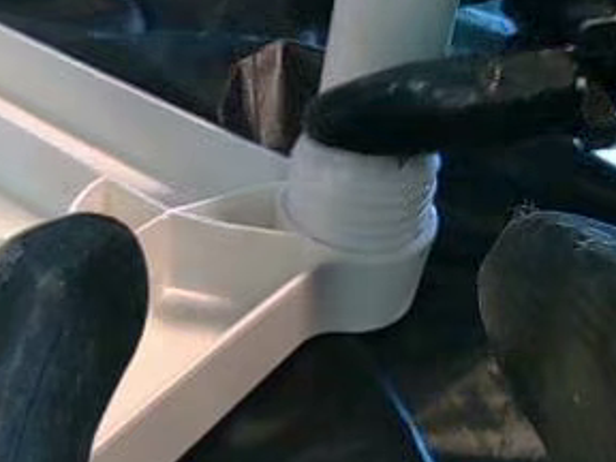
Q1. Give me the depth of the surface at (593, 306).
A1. 0.080 meters.

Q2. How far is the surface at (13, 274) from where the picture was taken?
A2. 0.077 meters.

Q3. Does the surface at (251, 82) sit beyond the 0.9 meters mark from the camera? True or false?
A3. False.

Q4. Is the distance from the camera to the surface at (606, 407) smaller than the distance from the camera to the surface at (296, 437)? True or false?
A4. True.

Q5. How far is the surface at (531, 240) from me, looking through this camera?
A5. 0.097 meters.

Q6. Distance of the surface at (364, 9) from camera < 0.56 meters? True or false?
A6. True.

